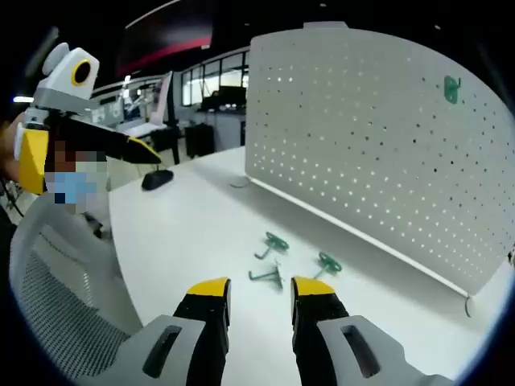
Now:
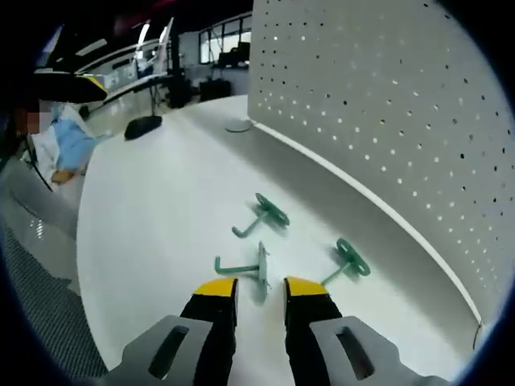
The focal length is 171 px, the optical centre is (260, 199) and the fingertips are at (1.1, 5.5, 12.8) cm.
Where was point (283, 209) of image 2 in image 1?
[285, 240]
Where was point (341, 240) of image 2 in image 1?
[322, 253]
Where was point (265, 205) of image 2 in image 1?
[273, 238]
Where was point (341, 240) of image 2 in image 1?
[322, 252]
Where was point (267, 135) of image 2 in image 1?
[265, 190]
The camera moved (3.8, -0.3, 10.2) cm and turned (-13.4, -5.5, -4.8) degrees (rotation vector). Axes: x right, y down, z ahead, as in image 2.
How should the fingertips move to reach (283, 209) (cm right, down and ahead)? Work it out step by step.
Same point in image 1: (285, 240)
Lens distortion: too large to triangulate
Depth ~ 17.9 cm
Right of the camera = (x - centre x) * depth / focal length = (283 - 260) * 17.9 / 171 = 2.4 cm
Down from the camera = (y - centre y) * depth / focal length = (209 - 199) * 17.9 / 171 = 1.0 cm
From the fingertips = (right, down, depth) - fingertips = (2.4, 1.0, 17.9) - (1.1, 5.5, 12.8) = (1.3, -4.5, 5.1) cm
Is that point where the fingertips would close? no
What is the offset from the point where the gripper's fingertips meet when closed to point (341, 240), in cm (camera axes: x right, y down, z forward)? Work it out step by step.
Same point in image 1: (322, 253)
Lens distortion: too large to triangulate
Depth ~ 13.7 cm
Right of the camera ~ 7.2 cm
Down from the camera ~ 3.7 cm
From the fingertips = (right, down, depth) - fingertips = (7.2, 3.7, 13.7) - (1.1, 5.5, 12.8) = (6.1, -1.8, 0.9) cm
Is that point where the fingertips would close? no
